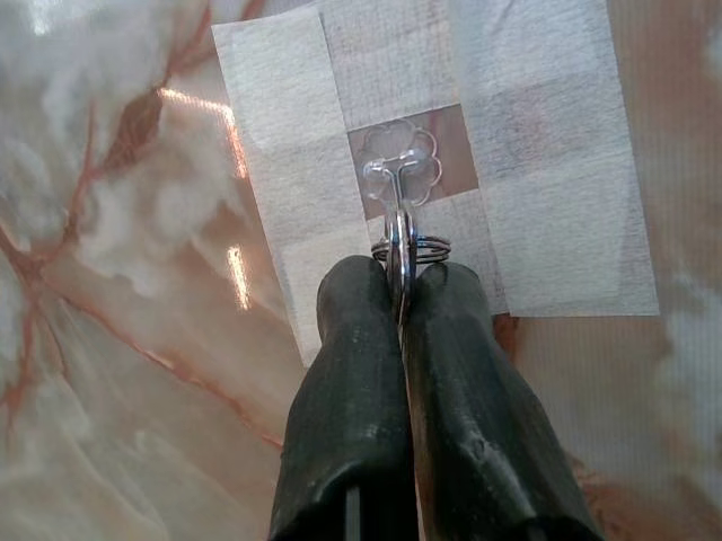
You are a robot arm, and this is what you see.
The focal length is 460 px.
What depth would a depth sensor at the camera report for point x=508, y=168?

0.109 metres

Between point x=508, y=168 and point x=610, y=20, how far is it?

0.036 metres

In this image, which is closer: point x=513, y=231 or point x=41, y=124?

point x=513, y=231

Could you estimate how far point x=704, y=506 is from the camera?

0.116 metres

Estimate depth: point x=610, y=20.

0.095 metres

How far would I have to move to get from point x=584, y=388 to point x=704, y=506 in a straight line?

0.042 metres

